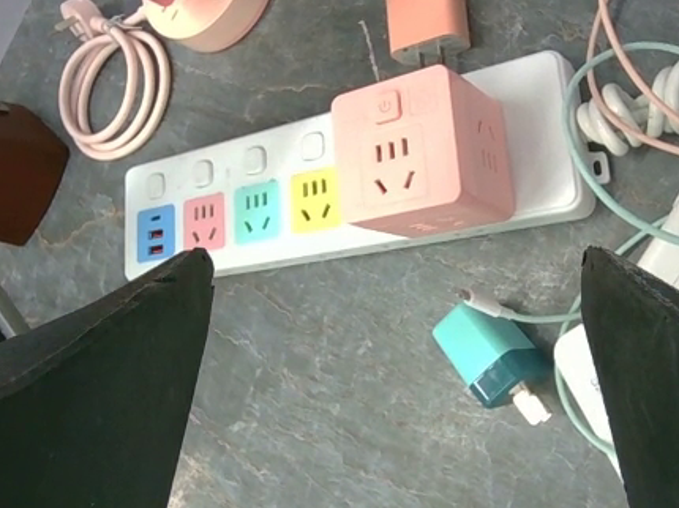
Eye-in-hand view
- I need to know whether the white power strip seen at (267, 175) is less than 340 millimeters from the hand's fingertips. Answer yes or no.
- Yes
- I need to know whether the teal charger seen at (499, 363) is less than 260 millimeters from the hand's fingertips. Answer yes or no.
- Yes
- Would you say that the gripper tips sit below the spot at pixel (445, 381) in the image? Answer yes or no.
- No
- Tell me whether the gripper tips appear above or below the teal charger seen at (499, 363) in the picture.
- Above
